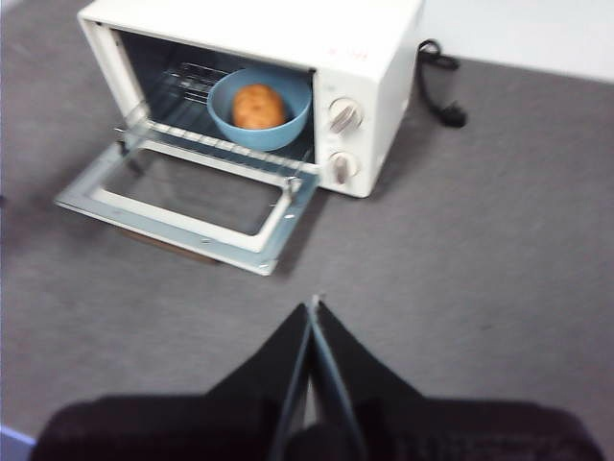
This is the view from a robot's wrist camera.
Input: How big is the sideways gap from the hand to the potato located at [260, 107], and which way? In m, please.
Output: left: 0.060
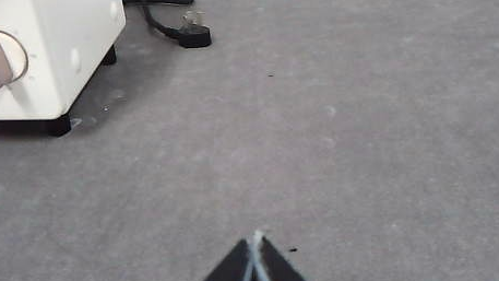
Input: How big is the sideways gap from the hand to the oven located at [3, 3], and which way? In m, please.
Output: left: 0.164
